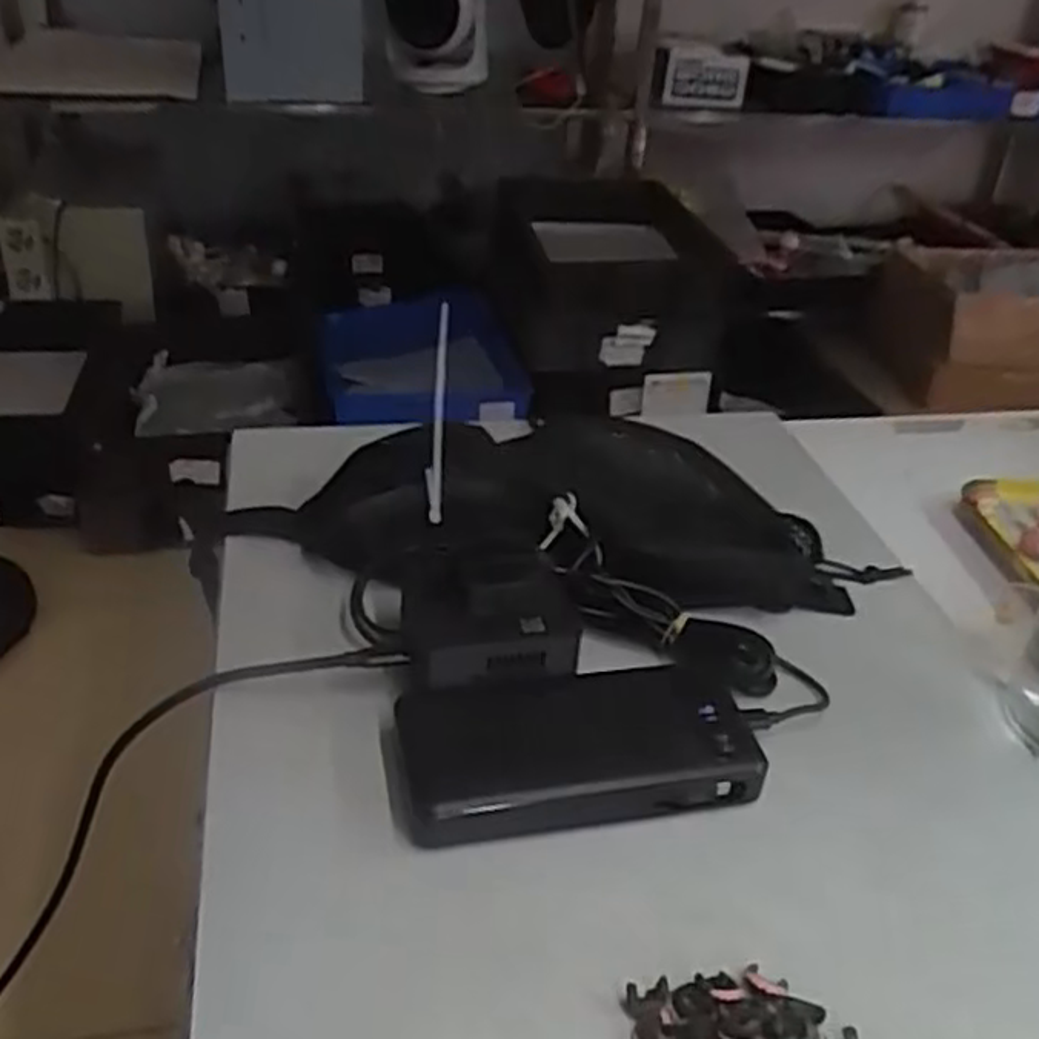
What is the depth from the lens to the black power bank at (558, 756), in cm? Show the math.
Edges: (395, 770), (754, 732)
True size across the view ≈ 16.3 cm
Apparent size = sqrt((754 - 395)^2 + (770 - 732)^2) = 361 px
Focal length ≈ 1010 px
Distance from the camera = focal length * true size / apparent size = 1010 * 16.3 / 361 = 45.6 cm
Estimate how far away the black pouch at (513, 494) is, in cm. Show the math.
Edges: (183, 512), (910, 571)
True size across the view ≈ 43.6 cm
Apparent size = sqrt((910 - 183)^2 + (571 - 512)^2) = 729 px
Distance from the camera = focal length * true size / apparent size = 1010 * 43.6 / 729 = 60.4 cm
